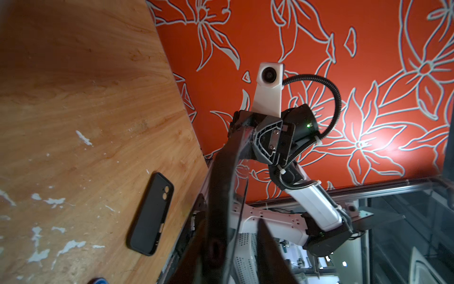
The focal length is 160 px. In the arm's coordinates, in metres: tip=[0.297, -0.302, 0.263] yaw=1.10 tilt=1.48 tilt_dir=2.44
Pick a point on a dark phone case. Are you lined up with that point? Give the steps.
Dark phone case: pixel (142, 241)
Going straight down, the gripper lands: left of the picture
Offset right in the picture ≈ 0.170 m
Offset up in the picture ≈ 0.074 m
Picture right, in the arm's axes = (cos(yaw), sin(yaw)) = (cos(1.10), sin(1.10)) = (0.454, 0.891)
Picture up, in the arm's axes = (-sin(yaw), cos(yaw)) = (-0.891, 0.454)
Move = offset right × picture right + offset up × picture up = 0.170 × (0.454, 0.891) + 0.074 × (-0.891, 0.454) = (0.011, 0.185) m
Target = tip + move = (0.297, -0.302) + (0.011, 0.185) = (0.308, -0.117) m
Length of the move = √(0.011² + 0.185²) = 0.185 m
Lined up (within 0.02 m)? 0.185 ≥ 0.02, so no
